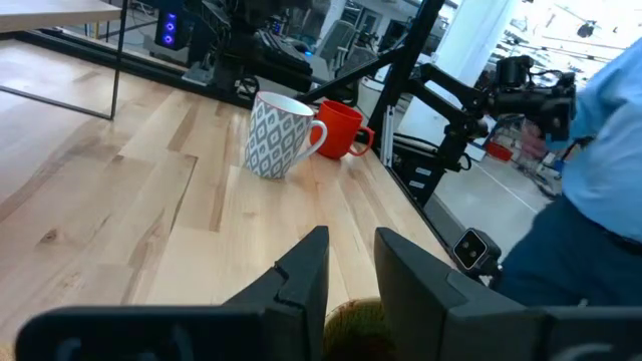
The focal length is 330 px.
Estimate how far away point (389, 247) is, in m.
0.089
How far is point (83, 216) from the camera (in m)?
0.271
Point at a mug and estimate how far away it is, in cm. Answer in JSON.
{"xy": [282, 121], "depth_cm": 40.0}
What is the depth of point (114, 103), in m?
0.414
